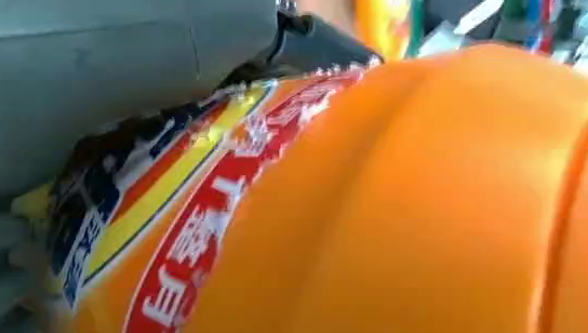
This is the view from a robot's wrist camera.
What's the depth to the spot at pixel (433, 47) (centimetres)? About 93.2 cm.
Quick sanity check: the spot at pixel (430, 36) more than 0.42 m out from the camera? Yes
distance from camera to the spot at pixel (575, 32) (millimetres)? I'd say 3545 mm.
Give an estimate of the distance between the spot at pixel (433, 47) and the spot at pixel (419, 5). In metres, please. About 0.110 m.
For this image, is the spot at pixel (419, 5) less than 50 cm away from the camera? No
